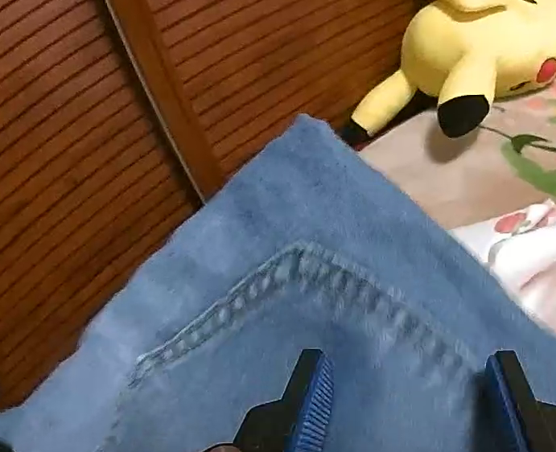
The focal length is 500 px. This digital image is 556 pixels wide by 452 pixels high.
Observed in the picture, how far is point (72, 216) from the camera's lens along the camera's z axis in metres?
0.449

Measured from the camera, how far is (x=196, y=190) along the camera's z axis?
0.511 meters

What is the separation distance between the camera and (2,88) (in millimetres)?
367

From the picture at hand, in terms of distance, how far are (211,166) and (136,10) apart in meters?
0.173

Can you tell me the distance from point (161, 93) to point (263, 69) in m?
0.111

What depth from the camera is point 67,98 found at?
404 millimetres

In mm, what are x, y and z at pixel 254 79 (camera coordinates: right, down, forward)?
(-28, -144, 498)

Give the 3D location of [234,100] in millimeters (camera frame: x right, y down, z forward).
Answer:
(-46, -121, 495)

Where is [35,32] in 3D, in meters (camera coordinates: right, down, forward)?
(-0.206, -0.150, 0.364)

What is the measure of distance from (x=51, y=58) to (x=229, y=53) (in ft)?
0.560

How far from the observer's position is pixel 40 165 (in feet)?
1.355

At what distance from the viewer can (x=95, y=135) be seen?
43.3 centimetres

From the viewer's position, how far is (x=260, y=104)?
20.14 inches

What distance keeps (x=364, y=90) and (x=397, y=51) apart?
0.066 meters

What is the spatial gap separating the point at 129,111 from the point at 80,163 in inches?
2.51

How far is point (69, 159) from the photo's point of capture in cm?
42.7

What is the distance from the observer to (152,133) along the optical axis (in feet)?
1.528

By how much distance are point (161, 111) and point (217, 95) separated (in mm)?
61
